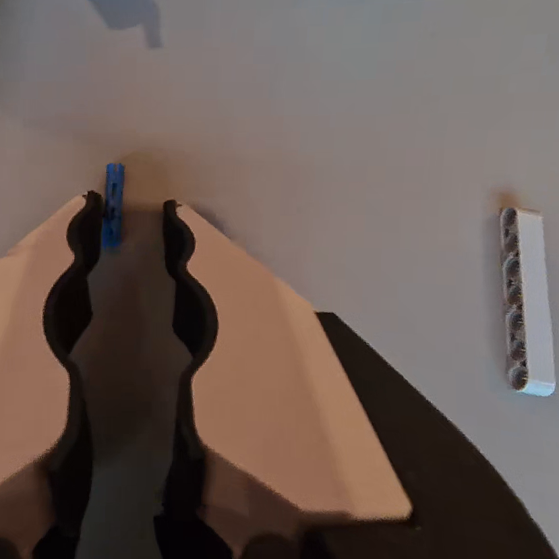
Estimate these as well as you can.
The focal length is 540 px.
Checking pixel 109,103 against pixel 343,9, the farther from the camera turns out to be pixel 343,9.
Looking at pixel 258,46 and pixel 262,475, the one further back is pixel 258,46.
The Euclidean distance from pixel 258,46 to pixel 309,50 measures 1.7 centimetres.
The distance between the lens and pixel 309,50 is 18.4 centimetres.
